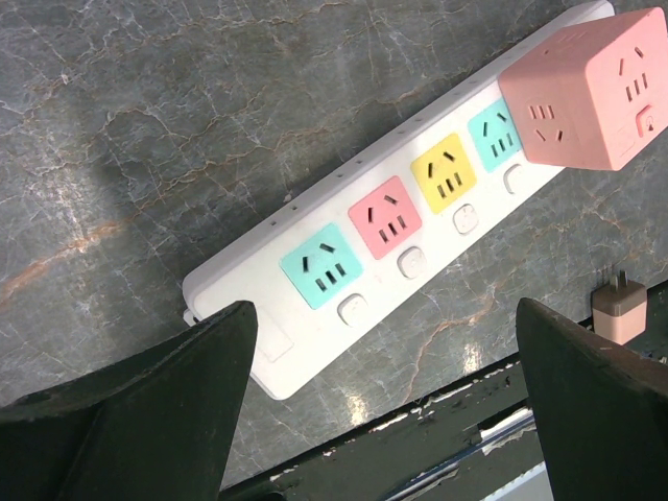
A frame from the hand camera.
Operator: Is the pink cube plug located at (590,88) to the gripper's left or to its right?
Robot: Right
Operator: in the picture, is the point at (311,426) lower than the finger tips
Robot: Yes
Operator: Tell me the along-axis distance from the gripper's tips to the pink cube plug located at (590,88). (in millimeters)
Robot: Approximately 106 mm
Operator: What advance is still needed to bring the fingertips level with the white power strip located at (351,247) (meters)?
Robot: Approximately 0.068 m
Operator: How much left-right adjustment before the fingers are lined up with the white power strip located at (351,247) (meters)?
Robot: 0.017 m to the left
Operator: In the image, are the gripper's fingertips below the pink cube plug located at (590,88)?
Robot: Yes
